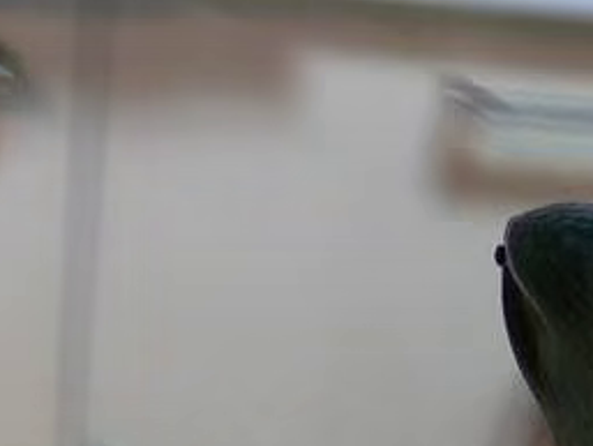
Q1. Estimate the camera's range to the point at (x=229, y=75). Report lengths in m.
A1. Roughly 0.488 m.

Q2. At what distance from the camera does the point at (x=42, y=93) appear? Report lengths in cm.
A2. Looks like 48.0 cm.

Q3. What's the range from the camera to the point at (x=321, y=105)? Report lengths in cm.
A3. I'd estimate 50.2 cm.

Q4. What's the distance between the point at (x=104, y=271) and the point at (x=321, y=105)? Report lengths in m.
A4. Somewhere around 0.157 m.

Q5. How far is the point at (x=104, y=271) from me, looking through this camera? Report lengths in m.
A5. Roughly 0.536 m.

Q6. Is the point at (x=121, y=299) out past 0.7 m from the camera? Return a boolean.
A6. false

